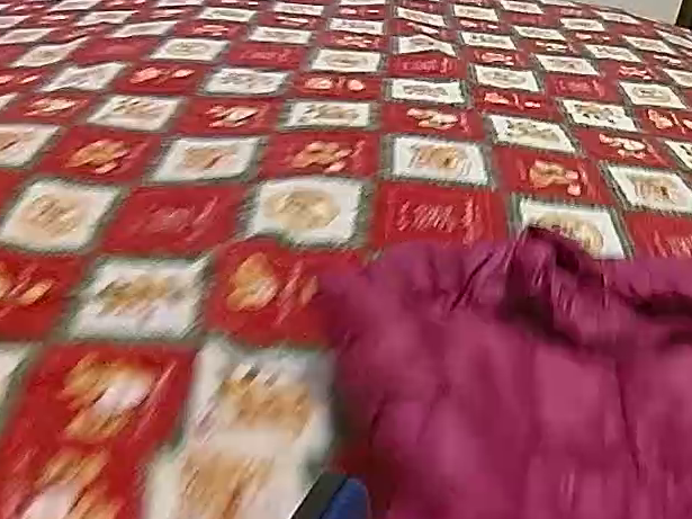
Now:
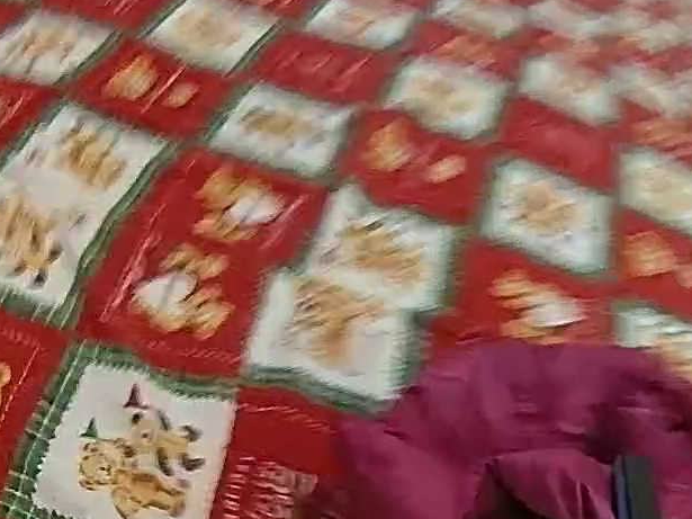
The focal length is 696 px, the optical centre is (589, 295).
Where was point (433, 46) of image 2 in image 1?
[285, 162]
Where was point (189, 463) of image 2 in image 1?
out of view
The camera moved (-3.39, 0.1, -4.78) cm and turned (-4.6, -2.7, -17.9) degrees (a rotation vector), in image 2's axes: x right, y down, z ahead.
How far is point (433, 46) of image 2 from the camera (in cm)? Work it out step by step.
In image 1: (285, 162)
Lens distortion: too large to triangulate
Depth ≈ 53.0 cm
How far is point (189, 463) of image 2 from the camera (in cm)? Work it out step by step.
In image 1: out of view, so can't triangulate
Depth ≈ 22.6 cm
